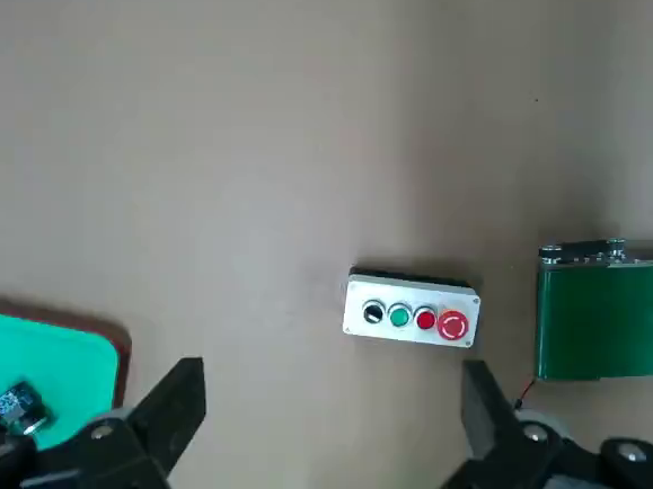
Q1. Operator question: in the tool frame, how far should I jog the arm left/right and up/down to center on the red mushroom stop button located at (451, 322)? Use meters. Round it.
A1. 0.12 m right, 0.12 m down

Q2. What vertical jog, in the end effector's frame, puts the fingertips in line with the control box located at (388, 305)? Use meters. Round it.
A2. 0.10 m down

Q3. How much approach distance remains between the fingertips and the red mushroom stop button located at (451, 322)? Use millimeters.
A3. 375 mm

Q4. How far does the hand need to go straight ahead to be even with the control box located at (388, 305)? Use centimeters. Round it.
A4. 39 cm

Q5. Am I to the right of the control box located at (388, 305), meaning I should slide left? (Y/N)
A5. N

